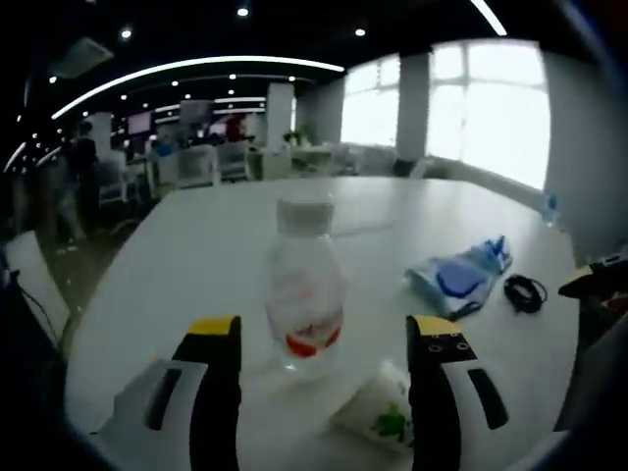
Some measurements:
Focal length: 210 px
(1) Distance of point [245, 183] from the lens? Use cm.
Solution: 91.5
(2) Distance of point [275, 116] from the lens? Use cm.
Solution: 488.0
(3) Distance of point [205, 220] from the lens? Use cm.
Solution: 50.6
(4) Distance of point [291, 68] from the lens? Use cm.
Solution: 397.1
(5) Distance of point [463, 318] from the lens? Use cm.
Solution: 23.5
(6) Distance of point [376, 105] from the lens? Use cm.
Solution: 320.9
